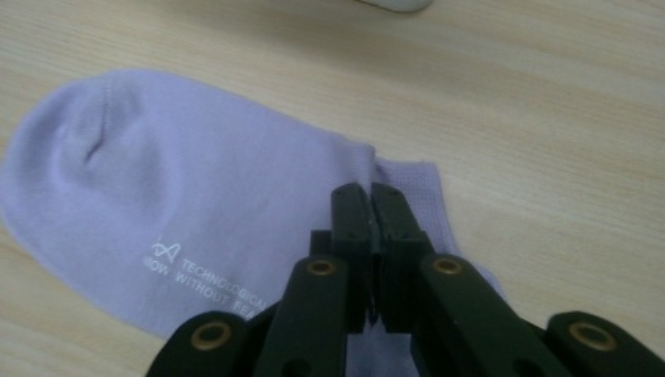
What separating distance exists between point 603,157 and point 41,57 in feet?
0.725

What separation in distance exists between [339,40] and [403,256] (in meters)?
0.095

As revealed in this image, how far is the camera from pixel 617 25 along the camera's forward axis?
0.127 metres

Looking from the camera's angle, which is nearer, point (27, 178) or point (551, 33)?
point (27, 178)

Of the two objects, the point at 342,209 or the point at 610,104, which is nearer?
the point at 342,209

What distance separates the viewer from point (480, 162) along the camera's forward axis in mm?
118

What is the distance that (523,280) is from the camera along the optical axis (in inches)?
4.24

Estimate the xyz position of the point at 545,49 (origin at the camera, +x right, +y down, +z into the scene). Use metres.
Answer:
(0.080, -0.052, 0.127)

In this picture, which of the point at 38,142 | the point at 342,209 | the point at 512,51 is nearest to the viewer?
the point at 342,209

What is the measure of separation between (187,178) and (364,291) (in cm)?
7.3

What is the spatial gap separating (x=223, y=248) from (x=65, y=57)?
118 mm

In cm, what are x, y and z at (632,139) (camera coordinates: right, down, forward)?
(10.3, -1.7, 11.6)

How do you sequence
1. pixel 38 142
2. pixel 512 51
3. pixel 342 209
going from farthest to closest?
1. pixel 512 51
2. pixel 38 142
3. pixel 342 209

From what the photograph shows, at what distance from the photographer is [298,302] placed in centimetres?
5.9

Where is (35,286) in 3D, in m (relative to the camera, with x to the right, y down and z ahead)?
(-0.103, 0.034, 0.118)

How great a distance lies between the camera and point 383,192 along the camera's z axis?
93 mm

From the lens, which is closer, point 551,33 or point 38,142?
point 38,142

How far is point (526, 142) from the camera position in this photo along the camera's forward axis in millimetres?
119

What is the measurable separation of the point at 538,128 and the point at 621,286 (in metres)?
0.056

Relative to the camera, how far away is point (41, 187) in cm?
10.3

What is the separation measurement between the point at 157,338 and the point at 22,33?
14.3cm

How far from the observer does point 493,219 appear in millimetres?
113

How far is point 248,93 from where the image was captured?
13.1cm
